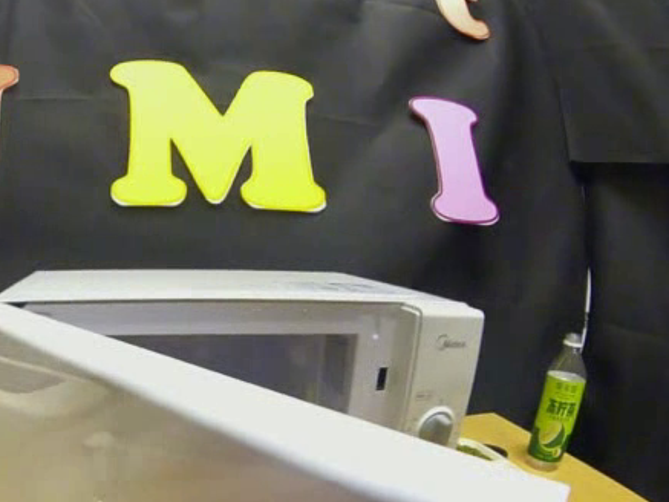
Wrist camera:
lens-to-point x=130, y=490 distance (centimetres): 14.5
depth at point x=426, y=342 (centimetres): 37.8
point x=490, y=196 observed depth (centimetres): 96.6
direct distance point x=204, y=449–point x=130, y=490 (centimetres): 4.9
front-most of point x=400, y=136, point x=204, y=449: point x=204, y=449
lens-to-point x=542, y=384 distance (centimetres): 97.5
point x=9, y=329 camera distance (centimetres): 20.5
